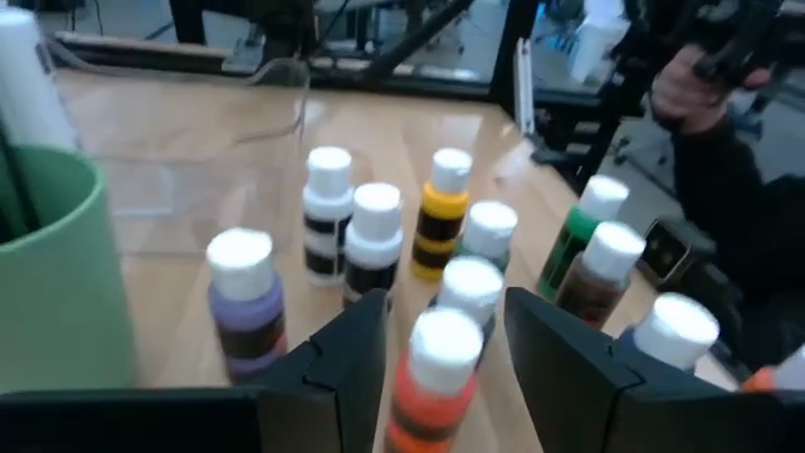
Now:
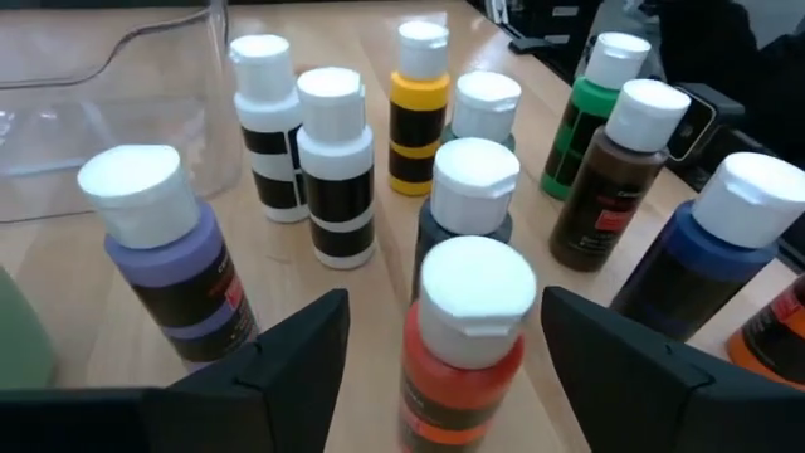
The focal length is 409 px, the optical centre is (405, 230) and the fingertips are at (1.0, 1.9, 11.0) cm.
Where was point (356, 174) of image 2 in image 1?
[385, 264]
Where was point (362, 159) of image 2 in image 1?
[392, 253]
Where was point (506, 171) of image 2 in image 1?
[489, 288]
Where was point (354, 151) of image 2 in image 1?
[386, 248]
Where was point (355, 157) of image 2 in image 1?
[386, 252]
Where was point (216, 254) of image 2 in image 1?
[278, 312]
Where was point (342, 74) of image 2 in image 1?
[388, 191]
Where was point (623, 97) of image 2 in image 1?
[595, 236]
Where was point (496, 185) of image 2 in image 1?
[481, 298]
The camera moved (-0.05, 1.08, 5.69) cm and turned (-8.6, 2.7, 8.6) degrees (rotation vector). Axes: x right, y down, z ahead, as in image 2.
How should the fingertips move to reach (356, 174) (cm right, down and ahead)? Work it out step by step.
Match in image 1: (385, 264)
Lens distortion: small
Without the rotation = (385, 264) rotated by (8.6, -2.7, -8.6) degrees = (366, 207)
Parallax in y = 207 - 174 = 33 px
Pixels from centre = 207 - 230 = -23 px
Depth = (focal length · move down - pixels from centre · move ahead) / parallax = (409 · 1.08 - (-23) · 5.69) / 33 = (441.72 - (-130.87)) / 33 = 572.59 / 33 = 17.4 cm
Right of the camera = (x - centre x) · depth / focal length = (356 - 405) · 17.4 / 409 = -2.1 cm
Down from the camera = (y - centre y) · depth / focal length = (174 - 230) · 17.4 / 409 = -2.4 cm
Offset = (right, down, depth) - fingertips = (-2.1, -2.4, 17.4) - (1.0, 1.9, 11.0) = (-3.1, -4.3, 6.4) cm
Between the fingers? no
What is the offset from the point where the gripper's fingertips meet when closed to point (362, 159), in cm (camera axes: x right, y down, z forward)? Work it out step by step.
Match in image 1: (392, 253)
Lens distortion: small
Without the rotation = (392, 253) rotated by (8.6, -2.7, -8.6) degrees = (372, 195)
Parallax in y = 195 - 159 = 36 px
Pixels from centre = 195 - 230 = -35 px
Depth = (focal length · move down - pixels from centre · move ahead) / parallax = (409 · 1.08 - (-35) · 5.69) / 36 = (441.72 - (-199.15)) / 36 = 640.87 / 36 = 17.8 cm
Right of the camera = (x - centre x) · depth / focal length = (362 - 405) · 17.8 / 409 = -1.9 cm
Down from the camera = (y - centre y) · depth / focal length = (159 - 230) · 17.8 / 409 = -3.1 cm
Offset = (right, down, depth) - fingertips = (-1.9, -3.1, 17.8) - (1.0, 1.9, 11.0) = (-2.9, -5.0, 6.8) cm
Between the fingers? no
